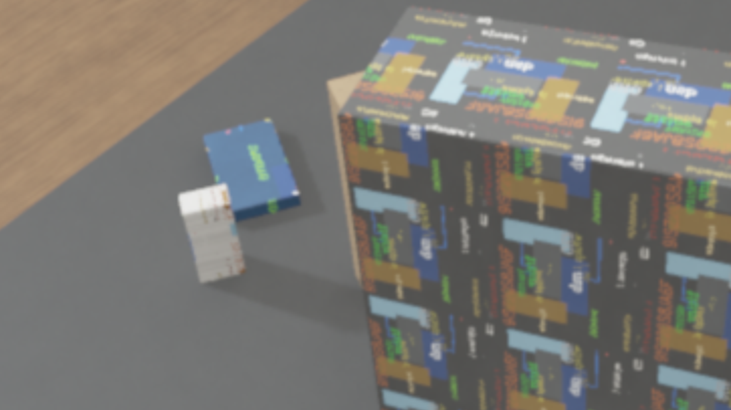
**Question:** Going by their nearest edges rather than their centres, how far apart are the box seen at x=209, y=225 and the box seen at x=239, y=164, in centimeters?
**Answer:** 3.0

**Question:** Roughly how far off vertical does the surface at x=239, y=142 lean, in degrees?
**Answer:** 90

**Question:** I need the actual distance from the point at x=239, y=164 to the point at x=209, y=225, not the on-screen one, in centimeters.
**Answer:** 10.4

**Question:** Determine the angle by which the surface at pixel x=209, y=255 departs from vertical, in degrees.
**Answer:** 0

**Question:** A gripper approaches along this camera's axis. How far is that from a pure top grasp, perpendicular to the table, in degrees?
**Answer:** 48

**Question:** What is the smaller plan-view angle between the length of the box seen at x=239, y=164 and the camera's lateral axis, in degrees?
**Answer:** 74

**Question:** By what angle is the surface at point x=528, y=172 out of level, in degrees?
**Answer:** 90

